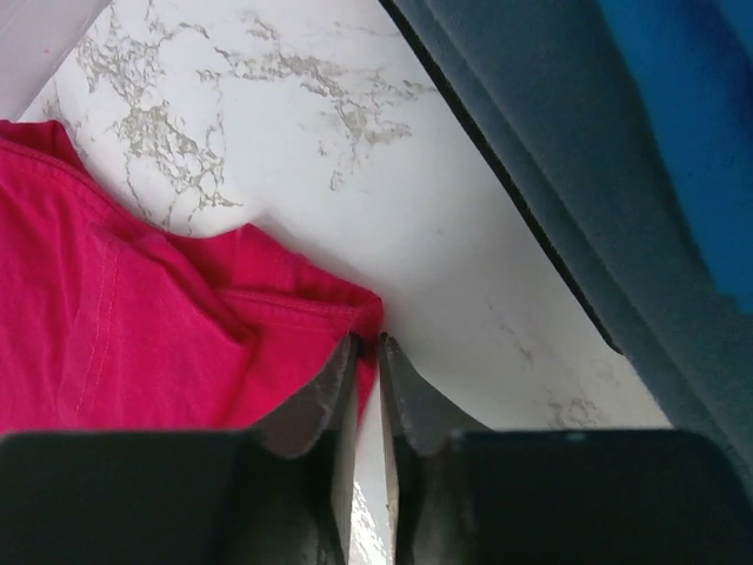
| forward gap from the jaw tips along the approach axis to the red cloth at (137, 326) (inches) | 1.1 |
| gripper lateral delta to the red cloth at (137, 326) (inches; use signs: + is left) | 3.7 |
